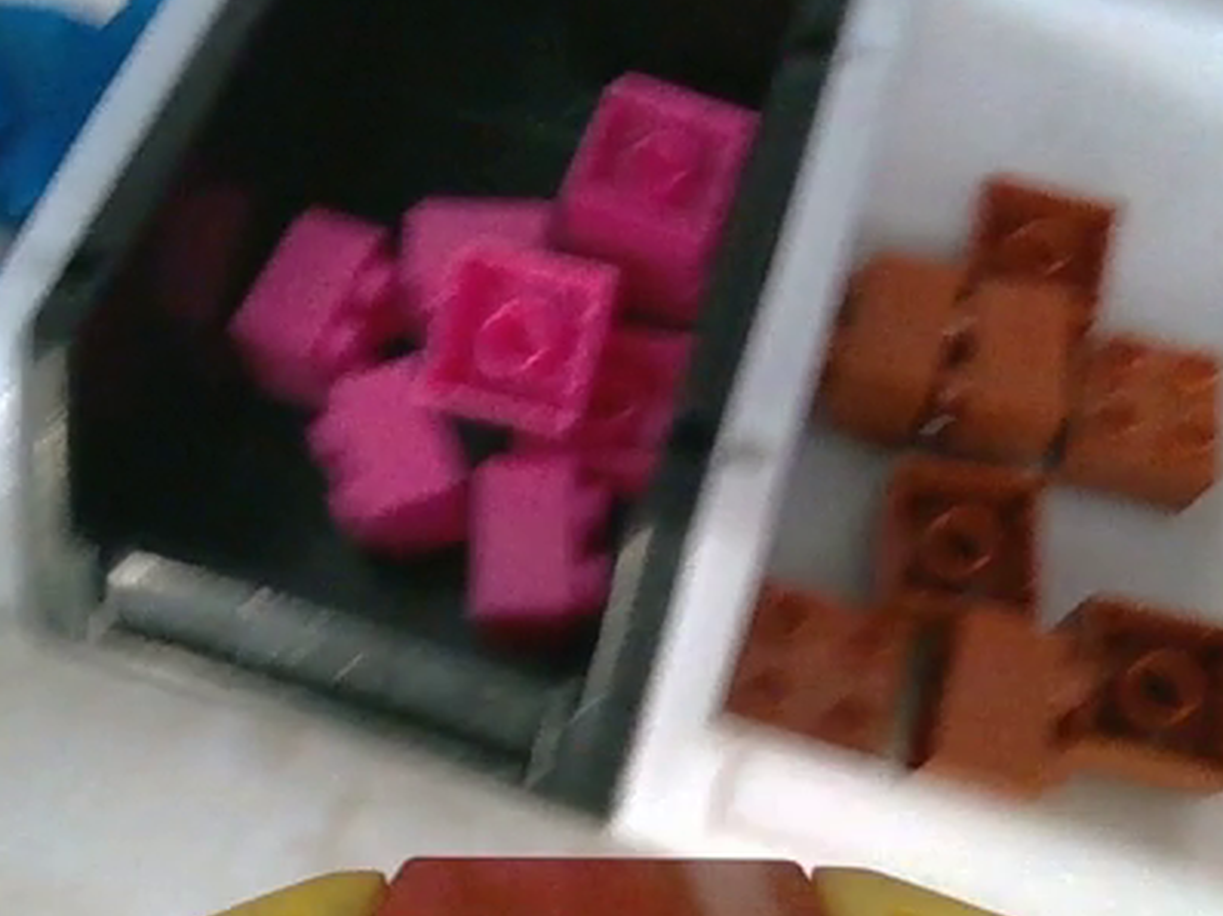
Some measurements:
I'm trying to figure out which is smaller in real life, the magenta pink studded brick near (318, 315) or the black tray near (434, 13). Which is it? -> magenta pink studded brick
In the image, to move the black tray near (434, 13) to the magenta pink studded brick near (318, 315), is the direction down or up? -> down
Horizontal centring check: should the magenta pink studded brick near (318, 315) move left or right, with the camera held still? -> right
